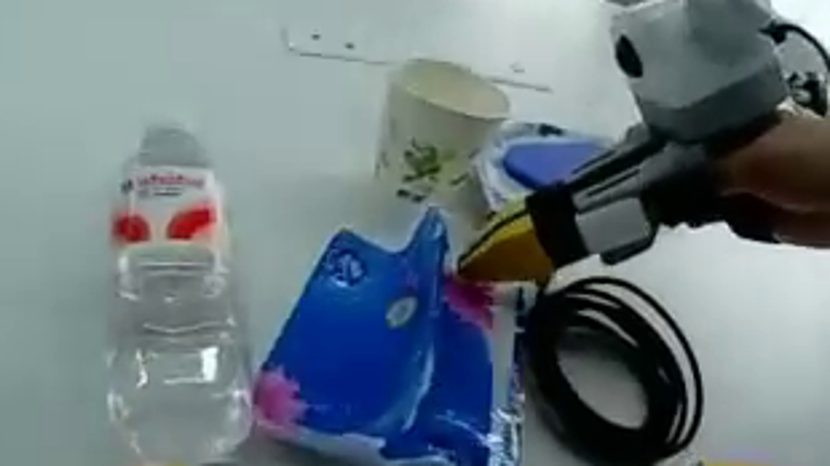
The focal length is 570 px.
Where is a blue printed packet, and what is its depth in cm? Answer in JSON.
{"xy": [389, 373], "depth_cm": 22.4}
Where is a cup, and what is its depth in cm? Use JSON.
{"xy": [443, 113], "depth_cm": 29.0}
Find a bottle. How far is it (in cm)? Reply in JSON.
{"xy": [175, 354], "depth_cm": 17.3}
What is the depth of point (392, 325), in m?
0.246
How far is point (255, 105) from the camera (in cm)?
37.8
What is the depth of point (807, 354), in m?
0.383
